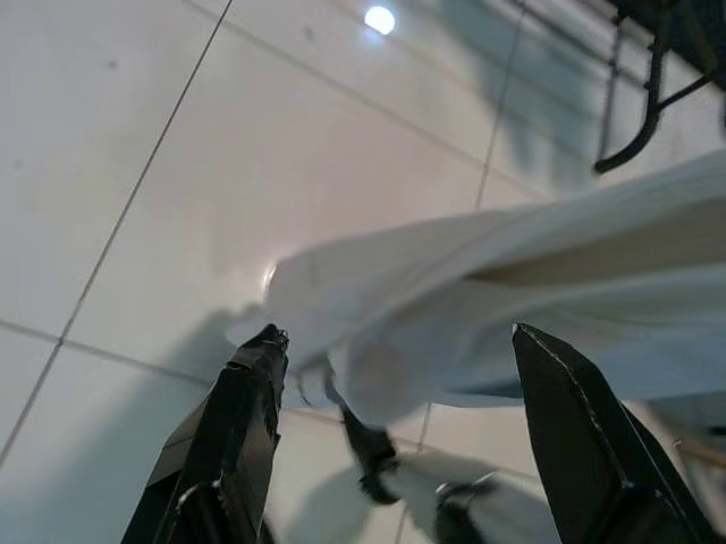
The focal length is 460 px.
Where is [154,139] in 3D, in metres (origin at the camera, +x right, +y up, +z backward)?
(-0.287, 0.180, -0.620)

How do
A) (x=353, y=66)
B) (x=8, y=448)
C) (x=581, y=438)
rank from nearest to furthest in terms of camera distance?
(x=581, y=438) < (x=8, y=448) < (x=353, y=66)

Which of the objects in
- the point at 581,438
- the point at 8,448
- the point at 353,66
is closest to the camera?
the point at 581,438

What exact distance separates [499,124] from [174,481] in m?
0.91

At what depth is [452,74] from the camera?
0.84 m

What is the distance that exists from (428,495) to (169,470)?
44.1 cm

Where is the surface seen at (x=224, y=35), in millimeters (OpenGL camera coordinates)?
(-213, 356, -684)

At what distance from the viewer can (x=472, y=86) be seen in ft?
2.82

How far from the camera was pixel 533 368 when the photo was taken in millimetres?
101

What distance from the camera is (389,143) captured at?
2.553 ft

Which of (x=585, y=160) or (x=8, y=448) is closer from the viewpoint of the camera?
(x=8, y=448)

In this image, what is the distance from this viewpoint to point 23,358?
52.6cm

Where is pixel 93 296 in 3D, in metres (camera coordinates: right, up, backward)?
(-0.336, -0.031, -0.561)

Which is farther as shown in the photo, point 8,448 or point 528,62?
point 528,62

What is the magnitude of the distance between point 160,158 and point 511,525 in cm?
59.1

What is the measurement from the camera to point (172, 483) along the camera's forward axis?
0.227 feet

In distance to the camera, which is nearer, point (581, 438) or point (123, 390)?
point (581, 438)

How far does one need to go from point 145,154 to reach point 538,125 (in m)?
0.72

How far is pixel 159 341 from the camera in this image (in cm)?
58.2

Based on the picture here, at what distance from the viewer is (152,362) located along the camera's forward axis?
0.58 metres

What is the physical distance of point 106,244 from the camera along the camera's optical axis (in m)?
0.58

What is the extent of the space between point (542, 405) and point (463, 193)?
756 mm

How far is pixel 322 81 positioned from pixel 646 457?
30.10 inches
